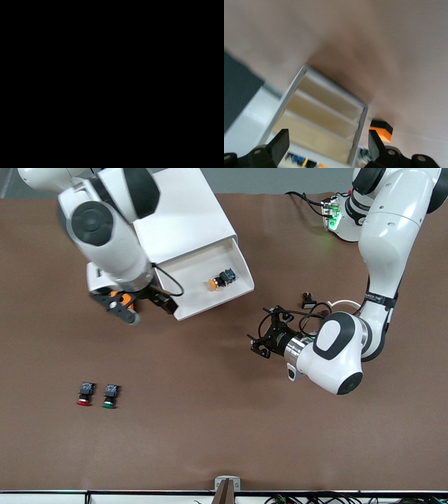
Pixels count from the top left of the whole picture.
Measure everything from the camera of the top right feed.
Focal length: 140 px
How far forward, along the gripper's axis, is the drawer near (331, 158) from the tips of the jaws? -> 0.235 m.
